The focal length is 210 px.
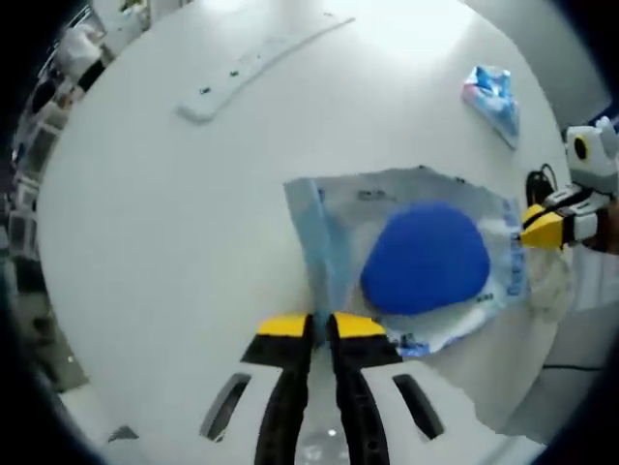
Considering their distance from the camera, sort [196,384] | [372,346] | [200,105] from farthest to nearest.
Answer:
[200,105], [196,384], [372,346]

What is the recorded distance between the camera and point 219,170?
0.14m

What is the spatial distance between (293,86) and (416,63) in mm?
166

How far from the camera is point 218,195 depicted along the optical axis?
13.6 cm

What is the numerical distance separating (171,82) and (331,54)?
19.3 centimetres

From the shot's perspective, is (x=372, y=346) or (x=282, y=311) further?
(x=282, y=311)

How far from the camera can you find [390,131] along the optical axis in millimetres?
152

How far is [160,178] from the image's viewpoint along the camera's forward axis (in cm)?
13.6

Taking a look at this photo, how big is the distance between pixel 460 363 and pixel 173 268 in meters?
0.26

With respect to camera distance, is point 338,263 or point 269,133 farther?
point 269,133

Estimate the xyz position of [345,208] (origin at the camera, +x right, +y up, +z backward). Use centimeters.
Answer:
(1.7, 1.2, -12.8)

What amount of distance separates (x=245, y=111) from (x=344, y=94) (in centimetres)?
8.9

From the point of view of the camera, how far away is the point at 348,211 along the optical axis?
0.420 ft

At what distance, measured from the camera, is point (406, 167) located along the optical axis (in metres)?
0.15

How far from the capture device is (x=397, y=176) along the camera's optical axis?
134 mm

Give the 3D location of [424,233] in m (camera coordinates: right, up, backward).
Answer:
(0.069, -0.004, -0.123)

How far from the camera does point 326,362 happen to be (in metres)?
0.12

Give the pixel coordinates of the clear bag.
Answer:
(339, 208)
